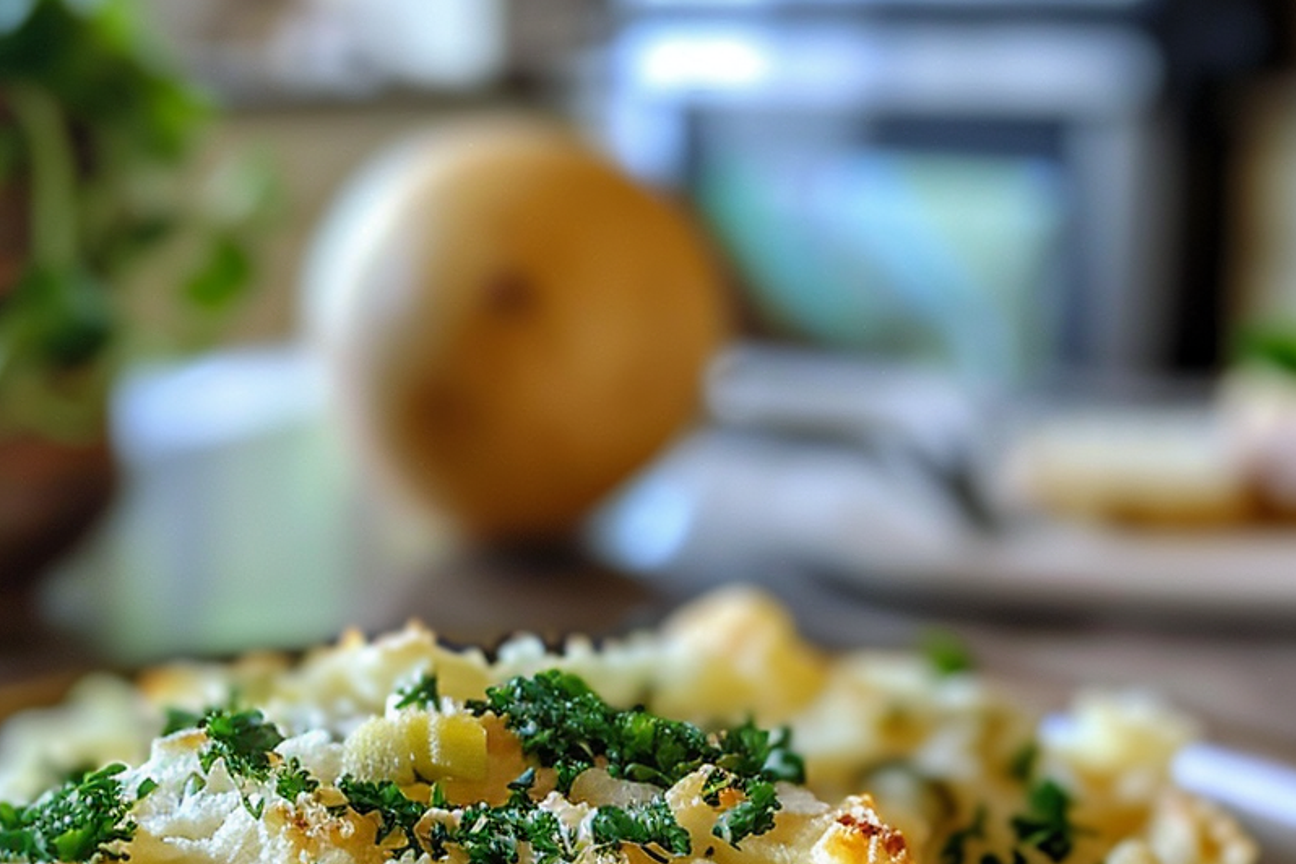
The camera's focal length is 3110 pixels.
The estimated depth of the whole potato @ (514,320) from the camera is 22.4 in.
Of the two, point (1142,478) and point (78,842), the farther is point (1142,478).
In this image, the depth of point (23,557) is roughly 21.2 in.
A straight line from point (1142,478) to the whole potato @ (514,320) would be 5.2 in long.
